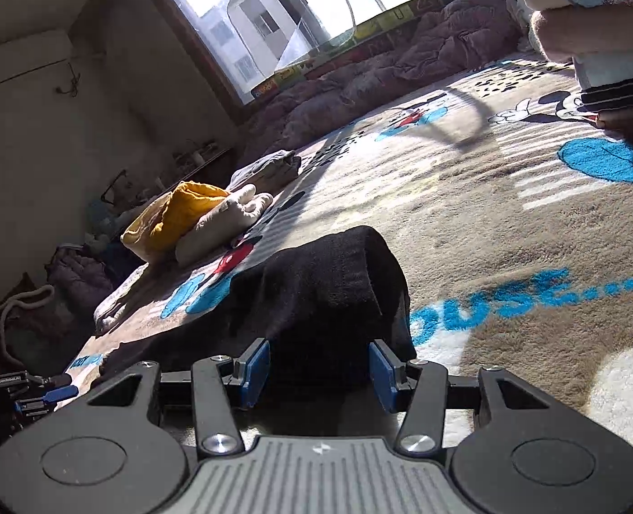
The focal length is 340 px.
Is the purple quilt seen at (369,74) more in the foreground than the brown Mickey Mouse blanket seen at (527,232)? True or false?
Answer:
False
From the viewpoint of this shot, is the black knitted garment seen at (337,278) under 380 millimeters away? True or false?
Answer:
True
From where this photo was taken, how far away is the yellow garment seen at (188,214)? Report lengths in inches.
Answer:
Approximately 27.5 inches.
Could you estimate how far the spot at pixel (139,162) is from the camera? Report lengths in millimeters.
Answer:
It's roughly 2051 millimeters from the lens.
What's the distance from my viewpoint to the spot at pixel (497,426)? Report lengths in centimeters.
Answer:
5.5 centimeters.
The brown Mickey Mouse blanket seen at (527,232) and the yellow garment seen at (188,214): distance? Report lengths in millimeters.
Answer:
About 661 millimeters apart.
